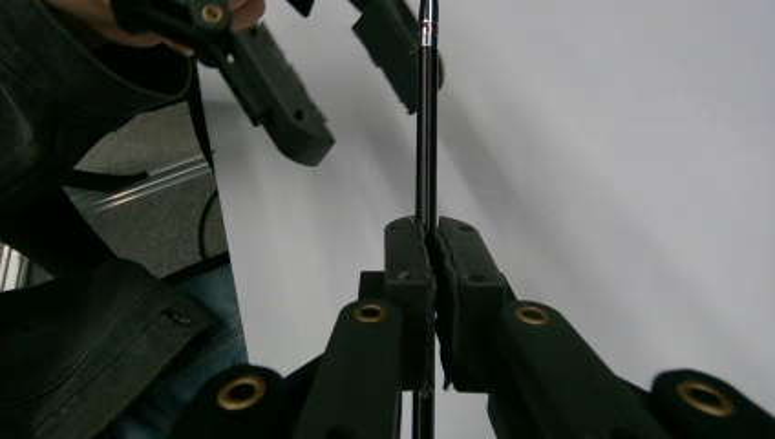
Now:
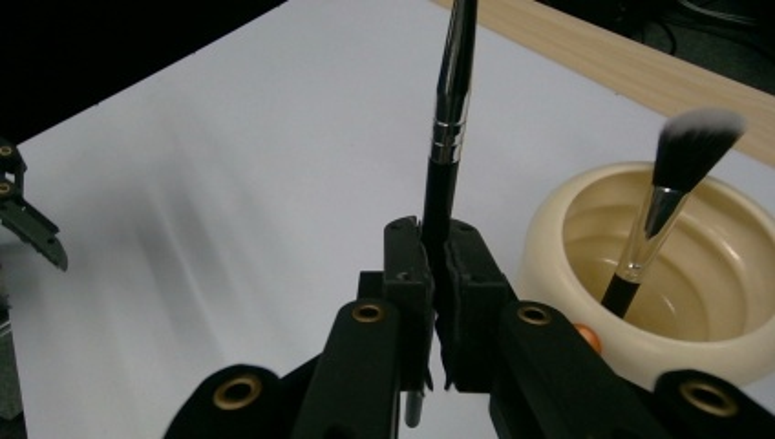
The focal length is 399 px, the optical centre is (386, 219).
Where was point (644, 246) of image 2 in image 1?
out of view
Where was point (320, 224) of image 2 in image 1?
[619, 153]
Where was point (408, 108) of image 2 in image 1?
[743, 32]
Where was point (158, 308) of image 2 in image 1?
[392, 207]
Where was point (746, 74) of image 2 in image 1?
out of view
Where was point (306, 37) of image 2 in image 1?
out of view
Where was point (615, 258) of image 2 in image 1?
out of view
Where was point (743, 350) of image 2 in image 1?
out of view
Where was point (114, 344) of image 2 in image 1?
[336, 236]
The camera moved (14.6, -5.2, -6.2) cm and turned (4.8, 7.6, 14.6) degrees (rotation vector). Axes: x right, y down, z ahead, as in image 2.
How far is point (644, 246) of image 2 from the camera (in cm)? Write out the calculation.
Same point in image 1: out of view, so can't triangulate
Depth by eye ≈ 17.6 cm
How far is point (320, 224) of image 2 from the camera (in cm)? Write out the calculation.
Same point in image 1: (619, 153)
Lens distortion: small
With the camera's turn undone = (619, 153) rotated by (-4.8, -7.6, -14.6) degrees = (533, 144)
Disparity in x = 533 - 320 = 213 px
Pixels from centre = 533 - 386 = 147 px
Depth = (focal length × move right - pixels from centre × move ahead) / disparity = (399 × 14.6 - 147 × (-6.2)) / 213 = (5825.4 - (-911.4)) / 213 = 6736.8 / 213 = 31.6 cm
